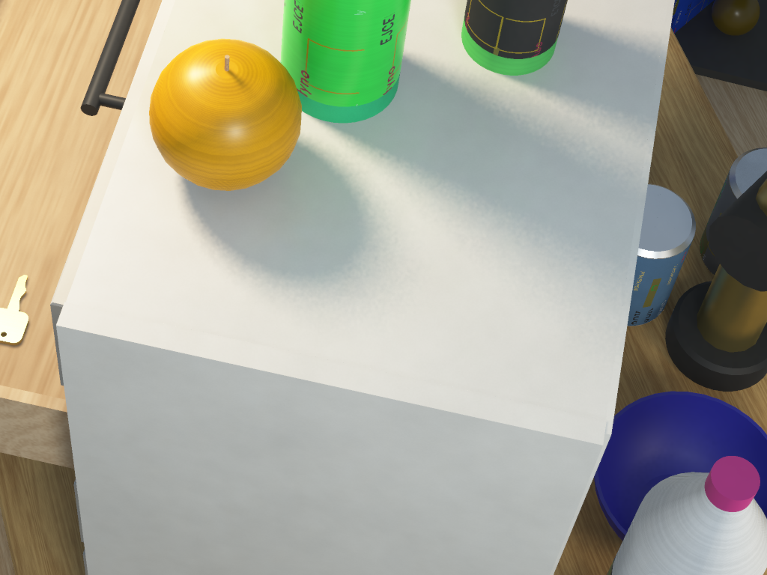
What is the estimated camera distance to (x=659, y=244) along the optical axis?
1.392 metres

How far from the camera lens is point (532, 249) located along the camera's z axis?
96.9 cm

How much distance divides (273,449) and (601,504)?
0.416m

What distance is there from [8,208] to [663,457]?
0.553m

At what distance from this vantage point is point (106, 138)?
4.097ft

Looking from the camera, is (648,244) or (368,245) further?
(648,244)

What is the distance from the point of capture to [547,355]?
36.72 inches

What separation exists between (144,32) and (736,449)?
56.2 cm

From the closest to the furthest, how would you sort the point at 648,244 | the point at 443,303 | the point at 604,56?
the point at 443,303
the point at 604,56
the point at 648,244

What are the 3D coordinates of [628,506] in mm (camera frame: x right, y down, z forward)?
(192, 172, 1380)

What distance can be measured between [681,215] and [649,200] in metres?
0.029

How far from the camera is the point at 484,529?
3.315 feet

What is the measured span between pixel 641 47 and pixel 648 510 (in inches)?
11.49

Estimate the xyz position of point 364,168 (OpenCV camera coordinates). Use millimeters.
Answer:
(-11, -67, 990)

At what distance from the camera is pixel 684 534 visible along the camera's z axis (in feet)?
3.550

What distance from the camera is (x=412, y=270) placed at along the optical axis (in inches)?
37.59

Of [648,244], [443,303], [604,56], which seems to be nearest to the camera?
[443,303]

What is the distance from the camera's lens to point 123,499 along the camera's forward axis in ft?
3.520

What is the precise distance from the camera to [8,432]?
1085 mm

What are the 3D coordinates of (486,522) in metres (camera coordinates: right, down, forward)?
(0.059, 0.134, 1.002)

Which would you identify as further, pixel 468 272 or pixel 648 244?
pixel 648 244

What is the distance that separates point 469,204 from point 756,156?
0.539 meters

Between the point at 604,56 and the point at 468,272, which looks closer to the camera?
the point at 468,272
